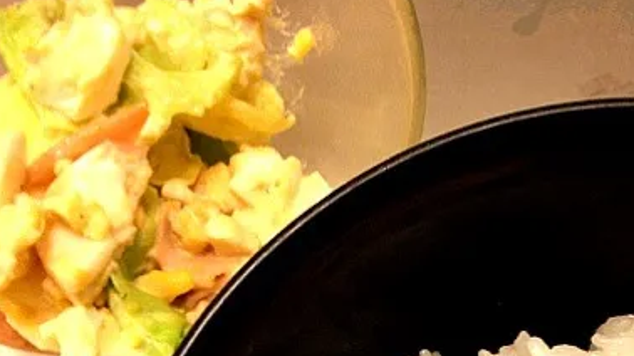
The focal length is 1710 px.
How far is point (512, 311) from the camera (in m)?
0.32
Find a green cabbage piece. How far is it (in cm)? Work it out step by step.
Position in the image: (176, 89)
Edges: (124, 99), (235, 79)
Apparent span = √((235 - 124)² + (99 - 79)²) = 113 px
Physical span ≈ 2.1 cm
Depth = focal length · physical span / apparent span = 1710 · 2.1 / 113 = 31.8 cm
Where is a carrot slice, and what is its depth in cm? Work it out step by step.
Position in the image: (86, 141)
Edges: (24, 182), (148, 109)
Apparent span = √((148 - 24)² + (182 - 109)²) = 144 px
Physical span ≈ 2.7 cm
Depth = focal length · physical span / apparent span = 1710 · 2.7 / 144 = 32.1 cm
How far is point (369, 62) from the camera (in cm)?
34.7
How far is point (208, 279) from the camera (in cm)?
33.0
